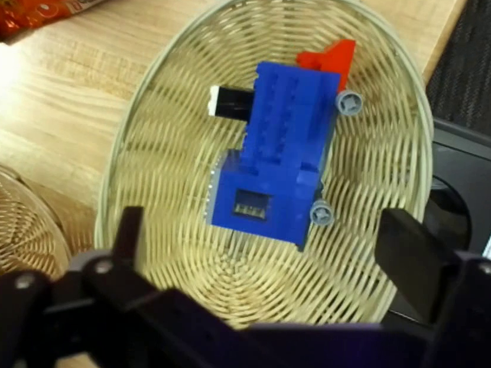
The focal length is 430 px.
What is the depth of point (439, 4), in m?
0.25
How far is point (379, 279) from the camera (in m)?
0.23
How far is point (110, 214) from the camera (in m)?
0.26
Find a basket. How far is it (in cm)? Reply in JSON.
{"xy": [259, 283], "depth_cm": 28.4}
